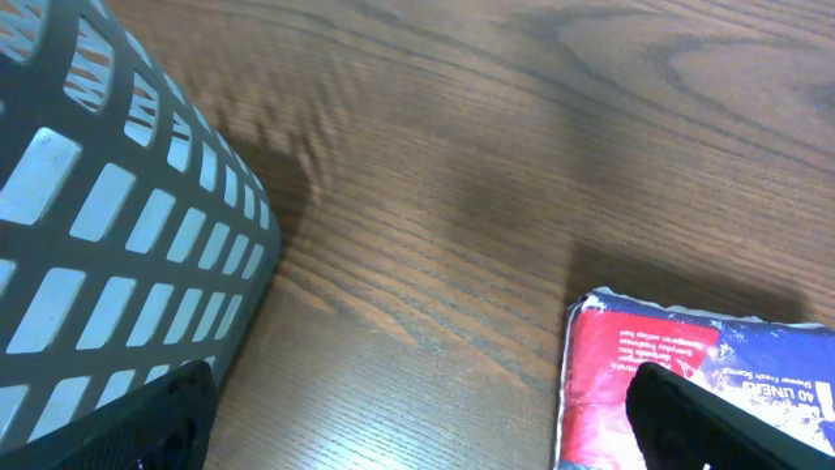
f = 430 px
what's the side-to-side gap from the fingers to the large grey plastic basket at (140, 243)
Options: 10.1cm to the right | 10.1cm to the left
Answer: 10.1cm to the left
Along the gripper's forward direction, how far do the fingertips have left to the large grey plastic basket?
Options: 14.2cm | 1.3cm | 2.9cm | 6.5cm
Answer: 6.5cm
vertical distance from gripper axis to the large grey plastic basket (tool frame)?
Answer: 0.3cm up
